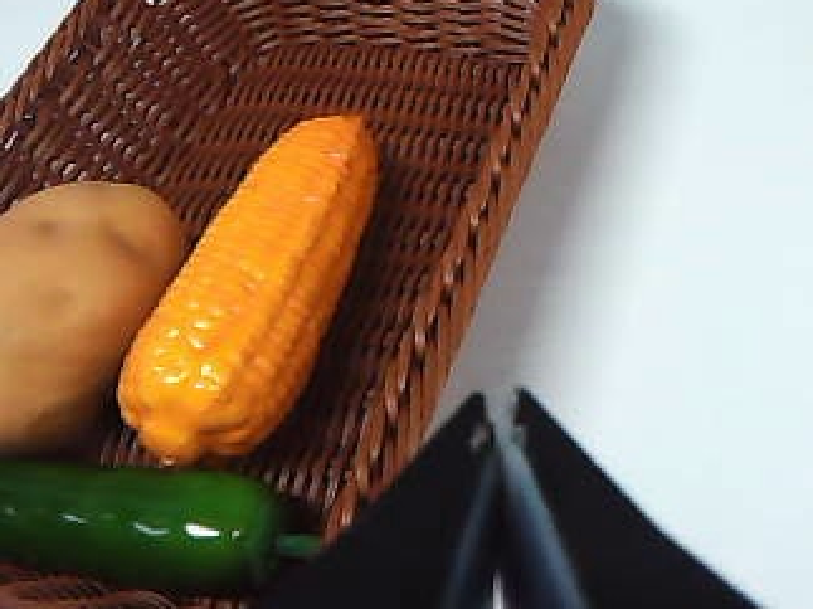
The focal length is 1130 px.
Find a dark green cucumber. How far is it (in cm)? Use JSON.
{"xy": [3, 504], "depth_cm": 30.8}
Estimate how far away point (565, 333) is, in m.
0.371
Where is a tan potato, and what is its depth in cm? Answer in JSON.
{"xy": [41, 313], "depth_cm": 32.5}
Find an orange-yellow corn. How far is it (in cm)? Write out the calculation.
Location: (255, 283)
Edges: (195, 246), (327, 331)
Span in the image = √((327 - 195)² + (331 - 246)²) = 157 px
Actual span ≈ 4.6 cm
Depth = focal length · actual span / span in the image = 1130 · 4.6 / 157 = 33.1 cm
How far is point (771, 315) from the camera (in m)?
0.361
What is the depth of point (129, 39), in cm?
43.7
